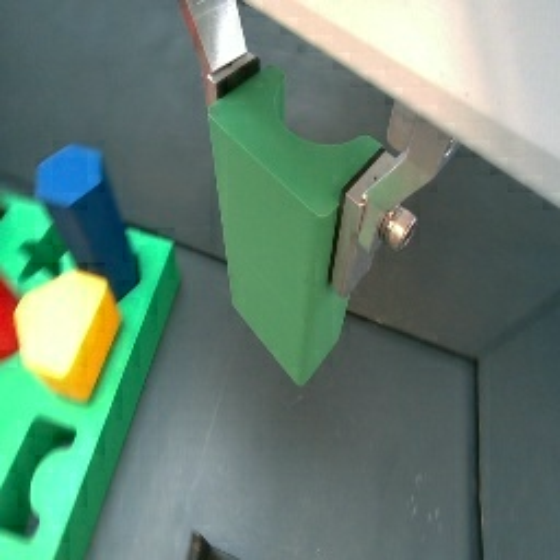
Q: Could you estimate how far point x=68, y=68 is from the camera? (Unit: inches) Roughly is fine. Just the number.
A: 16
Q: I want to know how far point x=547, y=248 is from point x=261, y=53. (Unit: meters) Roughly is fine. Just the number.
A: 0.32
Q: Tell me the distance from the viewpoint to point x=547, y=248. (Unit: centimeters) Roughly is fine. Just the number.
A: 33
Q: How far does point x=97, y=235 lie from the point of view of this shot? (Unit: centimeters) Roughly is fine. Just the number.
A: 27
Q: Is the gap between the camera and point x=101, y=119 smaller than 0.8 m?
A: yes
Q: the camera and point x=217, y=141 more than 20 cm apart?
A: no
